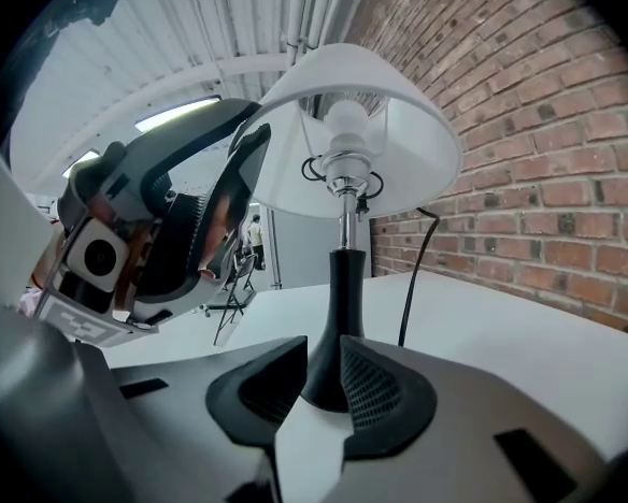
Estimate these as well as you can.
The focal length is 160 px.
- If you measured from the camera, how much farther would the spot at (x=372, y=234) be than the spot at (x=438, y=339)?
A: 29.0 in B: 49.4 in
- A
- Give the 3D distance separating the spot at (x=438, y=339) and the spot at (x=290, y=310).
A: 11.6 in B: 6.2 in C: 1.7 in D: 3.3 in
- A
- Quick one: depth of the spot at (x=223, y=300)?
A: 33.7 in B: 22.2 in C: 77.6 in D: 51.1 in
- D
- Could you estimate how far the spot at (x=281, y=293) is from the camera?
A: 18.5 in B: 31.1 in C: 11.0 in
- A
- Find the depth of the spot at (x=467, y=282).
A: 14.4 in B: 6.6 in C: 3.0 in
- A
